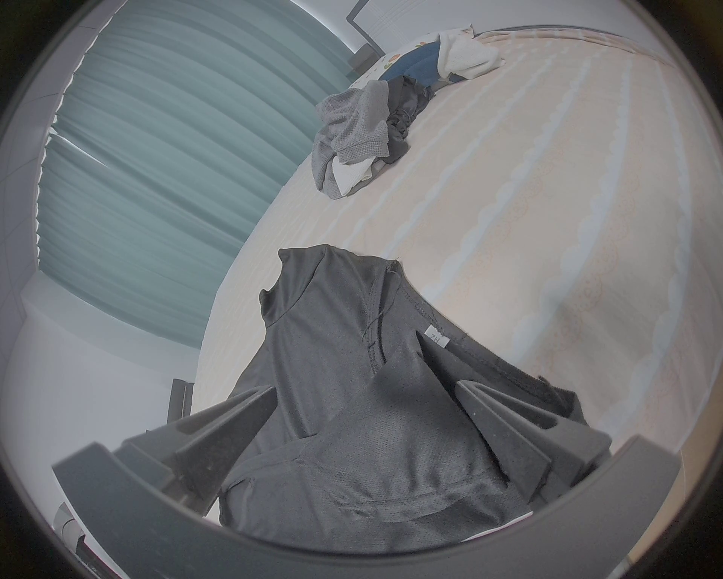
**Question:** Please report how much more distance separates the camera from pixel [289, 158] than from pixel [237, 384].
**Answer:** around 80.2 cm

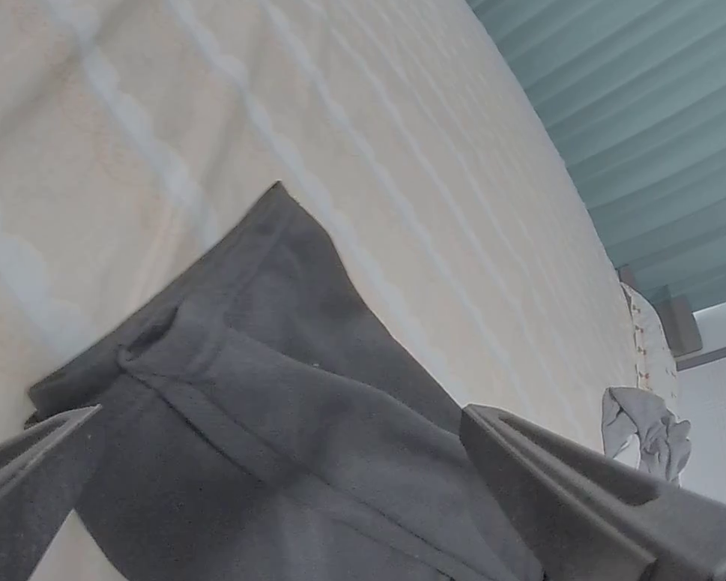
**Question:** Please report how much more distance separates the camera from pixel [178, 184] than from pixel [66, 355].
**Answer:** around 4.6 cm

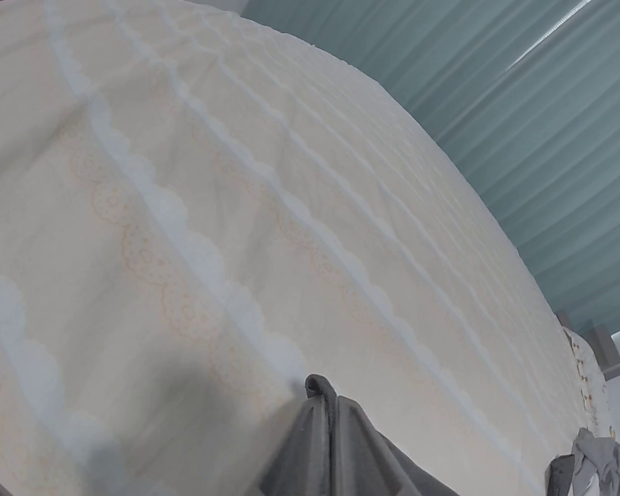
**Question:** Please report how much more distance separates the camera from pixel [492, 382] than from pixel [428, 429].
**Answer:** around 7.1 cm

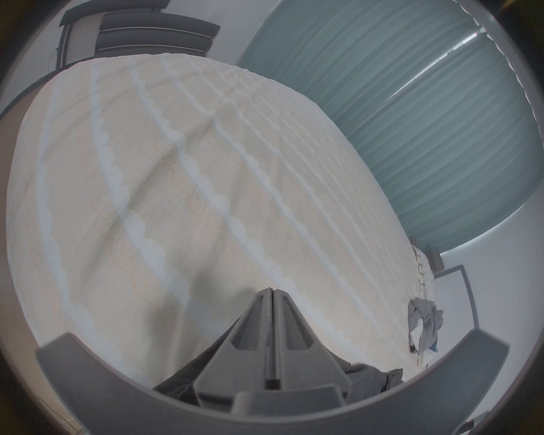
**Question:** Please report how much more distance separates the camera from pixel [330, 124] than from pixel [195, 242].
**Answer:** around 69.0 cm

